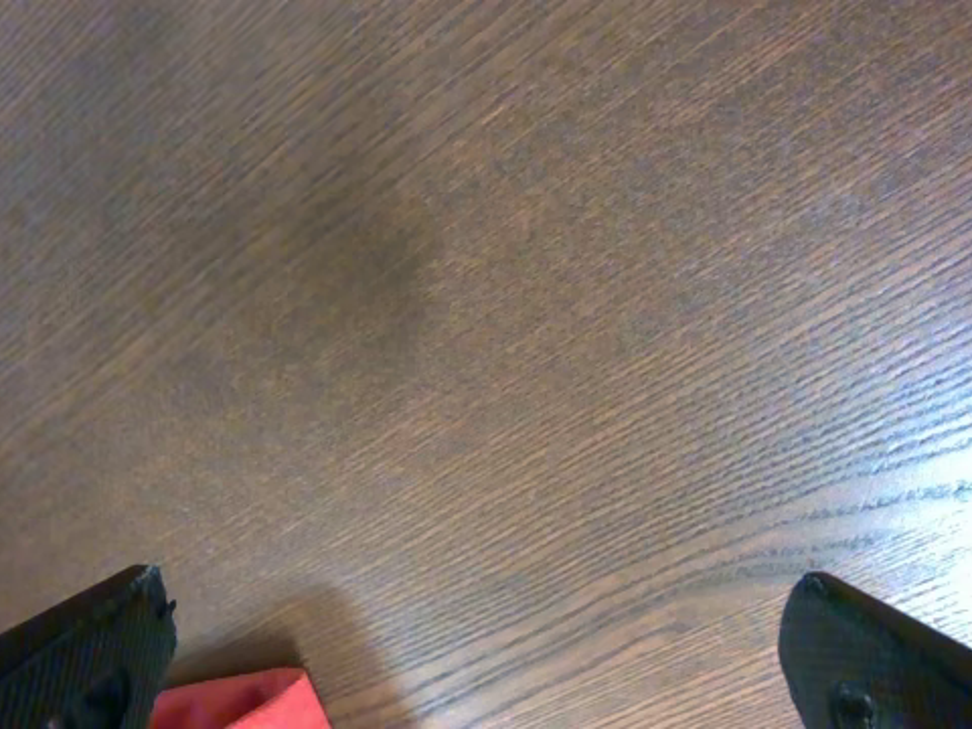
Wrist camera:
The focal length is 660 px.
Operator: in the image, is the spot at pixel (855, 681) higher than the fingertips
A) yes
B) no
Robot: B
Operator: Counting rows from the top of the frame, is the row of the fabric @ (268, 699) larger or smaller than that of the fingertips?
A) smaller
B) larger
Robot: B
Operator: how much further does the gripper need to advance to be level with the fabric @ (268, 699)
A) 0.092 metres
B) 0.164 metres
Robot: A
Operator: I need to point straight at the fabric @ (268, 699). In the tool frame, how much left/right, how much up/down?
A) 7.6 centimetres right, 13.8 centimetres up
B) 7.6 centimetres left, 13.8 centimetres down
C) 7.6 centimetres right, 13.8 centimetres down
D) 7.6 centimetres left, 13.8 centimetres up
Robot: B
